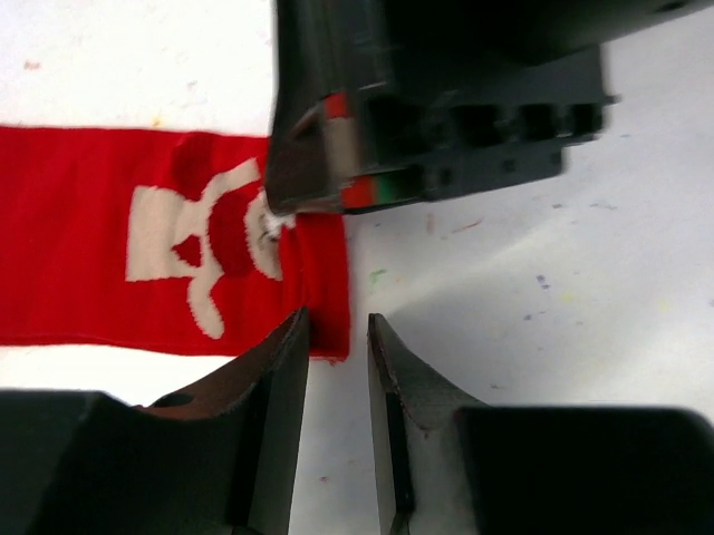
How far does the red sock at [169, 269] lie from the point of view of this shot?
16.2cm
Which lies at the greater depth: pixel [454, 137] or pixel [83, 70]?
pixel [83, 70]
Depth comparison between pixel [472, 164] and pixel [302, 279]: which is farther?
pixel [302, 279]
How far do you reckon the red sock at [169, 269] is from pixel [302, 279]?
5.0cm
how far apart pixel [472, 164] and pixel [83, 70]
17.6cm
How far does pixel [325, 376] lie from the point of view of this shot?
16.8cm
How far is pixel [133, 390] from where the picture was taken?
16.2cm
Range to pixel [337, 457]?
16.4cm
